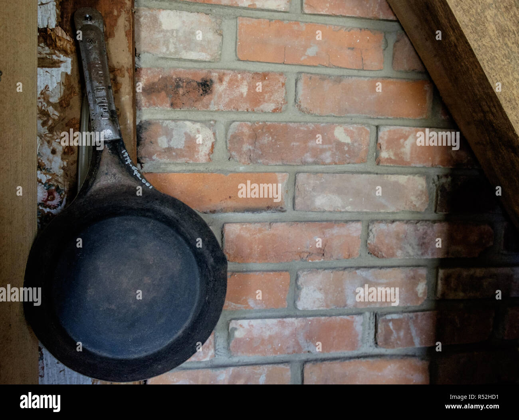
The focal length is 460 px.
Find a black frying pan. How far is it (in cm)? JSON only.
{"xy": [122, 257], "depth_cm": 59.7}
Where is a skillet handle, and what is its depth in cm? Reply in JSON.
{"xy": [96, 72], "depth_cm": 56.2}
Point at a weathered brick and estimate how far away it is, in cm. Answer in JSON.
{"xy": [210, 90], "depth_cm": 64.3}
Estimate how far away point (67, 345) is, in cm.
58.0
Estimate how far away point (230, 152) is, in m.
0.657
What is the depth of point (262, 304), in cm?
69.0
